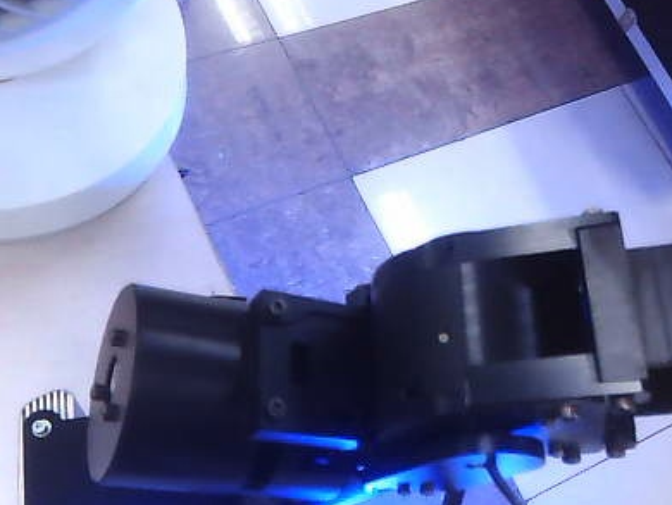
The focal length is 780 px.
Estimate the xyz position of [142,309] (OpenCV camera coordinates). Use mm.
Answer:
(-54, 16, 216)

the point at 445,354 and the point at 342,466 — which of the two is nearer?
the point at 445,354

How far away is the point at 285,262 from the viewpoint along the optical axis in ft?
4.181

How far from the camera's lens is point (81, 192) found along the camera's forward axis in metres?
0.386

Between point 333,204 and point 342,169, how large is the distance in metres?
0.071

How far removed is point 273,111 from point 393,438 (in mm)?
1224

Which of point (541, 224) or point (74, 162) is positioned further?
point (74, 162)

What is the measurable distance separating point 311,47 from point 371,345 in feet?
4.282

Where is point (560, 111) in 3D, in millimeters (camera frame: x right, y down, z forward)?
(428, -268, 1531)

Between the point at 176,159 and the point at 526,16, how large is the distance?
0.777 metres

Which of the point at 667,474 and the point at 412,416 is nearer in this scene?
the point at 412,416

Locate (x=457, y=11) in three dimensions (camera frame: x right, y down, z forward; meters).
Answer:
(0.237, -0.471, 1.582)

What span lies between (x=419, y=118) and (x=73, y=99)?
110.6 cm

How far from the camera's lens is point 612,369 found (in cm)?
18.5

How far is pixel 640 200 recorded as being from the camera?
58.29 inches

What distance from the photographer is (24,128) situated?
38.9cm

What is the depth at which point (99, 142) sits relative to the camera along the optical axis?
0.395 m

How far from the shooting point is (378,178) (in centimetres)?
138.2

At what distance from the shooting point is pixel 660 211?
1480 millimetres

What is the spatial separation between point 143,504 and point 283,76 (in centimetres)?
121.1

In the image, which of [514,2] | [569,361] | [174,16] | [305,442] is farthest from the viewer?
[514,2]

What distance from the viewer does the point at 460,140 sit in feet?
4.765

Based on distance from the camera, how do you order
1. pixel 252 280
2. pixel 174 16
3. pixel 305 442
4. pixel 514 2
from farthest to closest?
pixel 514 2 > pixel 252 280 > pixel 174 16 > pixel 305 442
